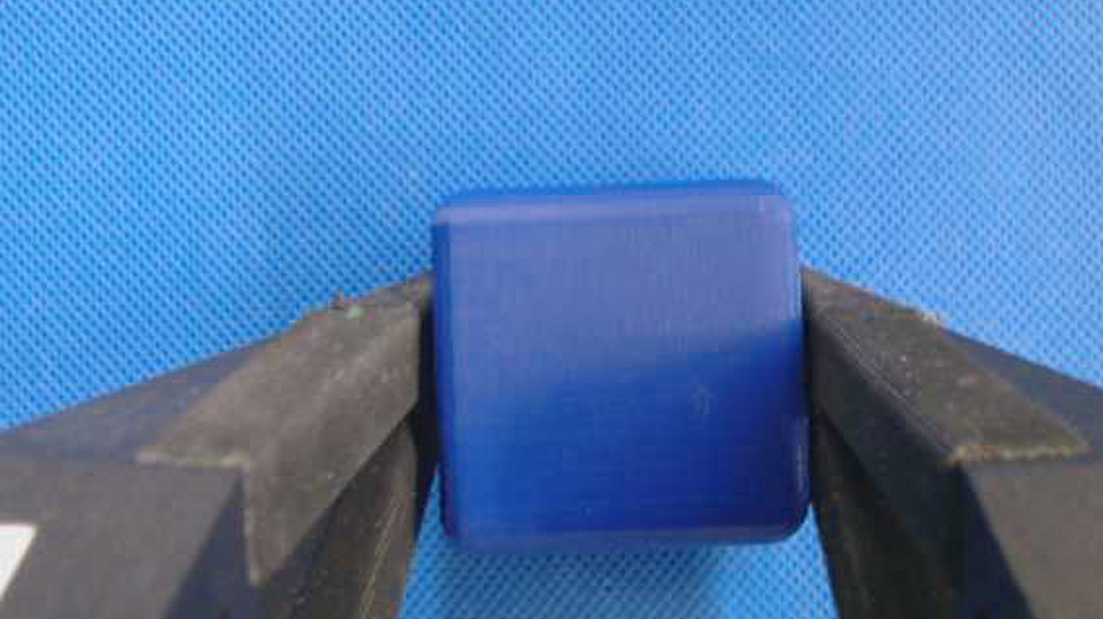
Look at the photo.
Operator: How far does the bright blue cloth at [977, 84] lie from the point of view of this shot? Answer in cm. No need to be exact. Format: JSON
Robot: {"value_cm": 18}
Operator: Edge to edge, how wide is the blue block at [617, 362]? Answer in cm. No need to be exact. Format: JSON
Robot: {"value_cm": 4}
Operator: In the actual world, the bright blue cloth at [977, 84] is how far from the blue block at [617, 362]? Answer in cm. No need to be exact. Format: JSON
Robot: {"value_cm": 8}
Operator: Camera distance of the blue block at [617, 362]? Answer in cm. No need to be exact. Format: JSON
Robot: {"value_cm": 14}
